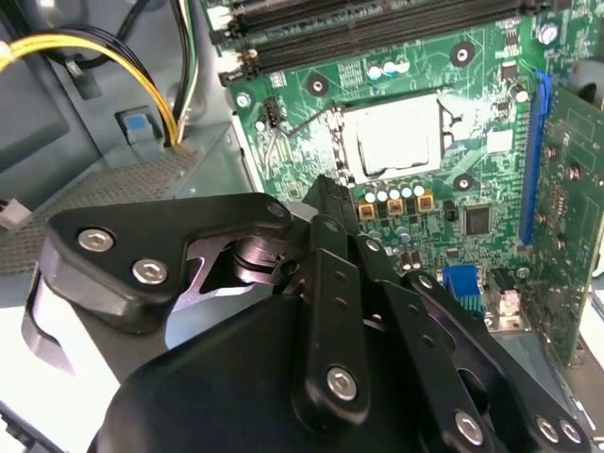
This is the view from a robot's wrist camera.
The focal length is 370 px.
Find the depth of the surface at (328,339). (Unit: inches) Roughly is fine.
3

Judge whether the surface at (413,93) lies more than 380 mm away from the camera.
No

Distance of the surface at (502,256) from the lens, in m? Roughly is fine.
0.26

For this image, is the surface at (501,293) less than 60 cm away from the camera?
Yes

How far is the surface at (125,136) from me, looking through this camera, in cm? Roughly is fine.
25

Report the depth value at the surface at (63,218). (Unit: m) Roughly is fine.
0.07

